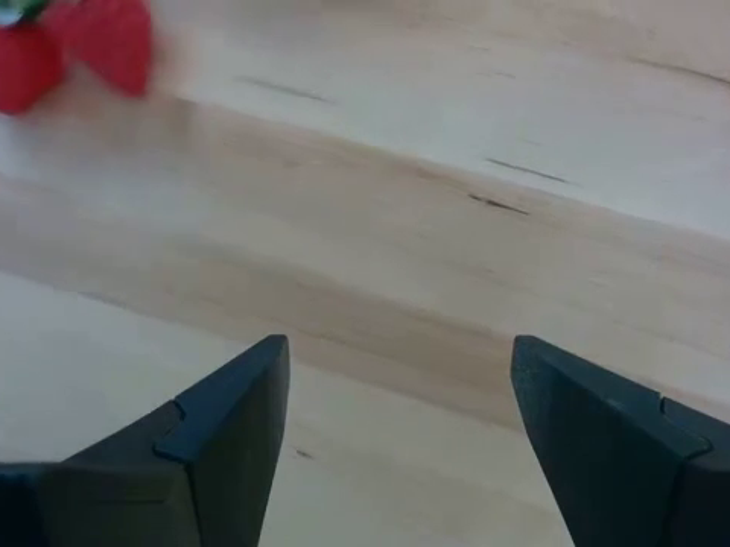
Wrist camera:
Q1. Estimate how far from the lens point (438, 356) is. I need it in cm. Digits only.
A1. 14.6

Q2. Distance of point (262, 108) from camera < 8 centimeters? Answer yes or no.
A2. No

Q3. Estimate depth: point (508, 195). I need it in cm. Digits only.
A3. 14.8

Q4. distance from point (382, 303) to point (262, 108)? I need it in cm. Digits only.
A4. 7.7

Q5. What's the straight distance from point (63, 306) over to point (715, 101)? I need it in cm. Digits only.
A5. 21.6

Q6. What depth would a depth sensor at the camera report for point (63, 306)? I need it in cm. Digits only.
A6. 17.1

Q7. How far is point (508, 195) to point (339, 438)? I need it in cm. Digits only.
A7. 8.9

